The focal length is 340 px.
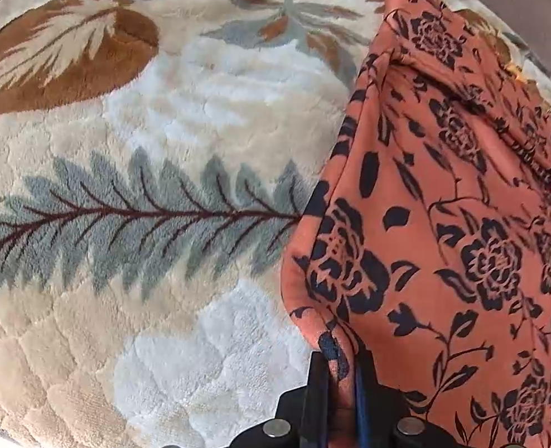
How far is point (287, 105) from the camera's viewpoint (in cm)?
19.5

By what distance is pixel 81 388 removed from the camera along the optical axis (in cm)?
12.6

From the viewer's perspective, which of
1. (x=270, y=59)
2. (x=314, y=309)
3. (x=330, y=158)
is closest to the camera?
(x=314, y=309)

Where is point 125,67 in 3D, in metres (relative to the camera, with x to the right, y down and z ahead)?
(-0.092, -0.095, 0.175)

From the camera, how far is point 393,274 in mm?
177

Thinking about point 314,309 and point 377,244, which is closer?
point 314,309

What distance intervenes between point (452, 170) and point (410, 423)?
21.1 cm

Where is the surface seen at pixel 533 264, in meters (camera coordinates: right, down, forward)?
(0.222, 0.029, 0.233)

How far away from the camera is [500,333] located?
0.669ft

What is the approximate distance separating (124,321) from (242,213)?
0.08 meters

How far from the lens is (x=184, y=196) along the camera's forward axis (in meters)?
0.17

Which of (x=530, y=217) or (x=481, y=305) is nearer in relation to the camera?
(x=481, y=305)

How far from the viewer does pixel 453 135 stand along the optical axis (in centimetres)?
26.2

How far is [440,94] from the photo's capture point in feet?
0.91

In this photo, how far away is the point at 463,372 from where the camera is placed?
0.595 feet

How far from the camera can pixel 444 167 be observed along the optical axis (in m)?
0.23

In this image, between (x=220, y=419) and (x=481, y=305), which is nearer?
(x=220, y=419)

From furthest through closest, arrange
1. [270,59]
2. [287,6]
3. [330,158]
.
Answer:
[287,6], [270,59], [330,158]

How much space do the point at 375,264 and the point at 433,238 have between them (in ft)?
0.17

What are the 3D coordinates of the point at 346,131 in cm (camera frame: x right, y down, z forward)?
(3.9, -5.4, 18.9)

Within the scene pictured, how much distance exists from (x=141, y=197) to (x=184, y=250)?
34 mm

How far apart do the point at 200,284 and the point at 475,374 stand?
0.19m

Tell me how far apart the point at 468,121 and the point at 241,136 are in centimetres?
23.3
